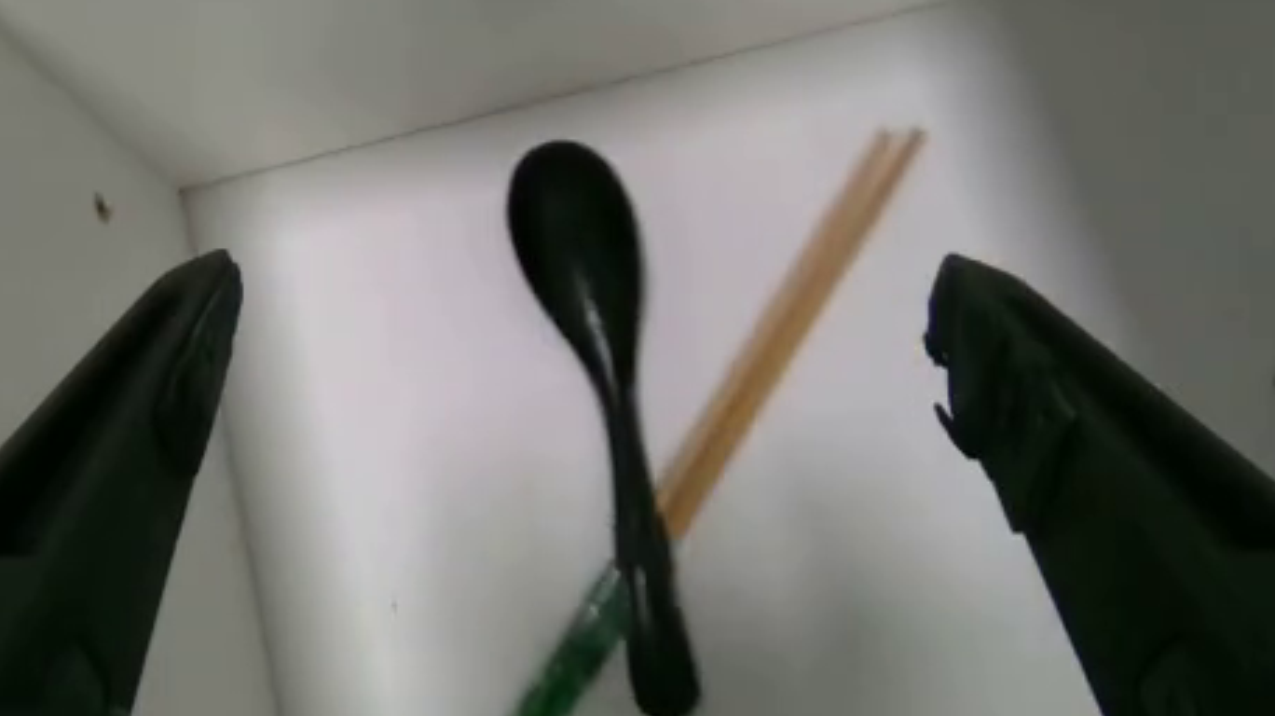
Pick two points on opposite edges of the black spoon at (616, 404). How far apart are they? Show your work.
Real size ≈ 17.4 cm
Opposite edges: (551, 142), (692, 707)
Apparent size = √((692 − 551)² + (707 − 142)²) = 582 px
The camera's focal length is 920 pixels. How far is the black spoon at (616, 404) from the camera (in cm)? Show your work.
Depth = focal length × real size ÷ apparent size = 920 × 17.4 ÷ 582 = 27.5 cm
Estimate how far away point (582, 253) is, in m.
0.28
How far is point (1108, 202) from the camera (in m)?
0.28
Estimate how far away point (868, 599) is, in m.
0.27
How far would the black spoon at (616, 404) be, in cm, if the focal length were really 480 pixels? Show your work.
Depth = focal length × real size ÷ apparent size = 480 × 17.4 ÷ 582 = 14.4 cm
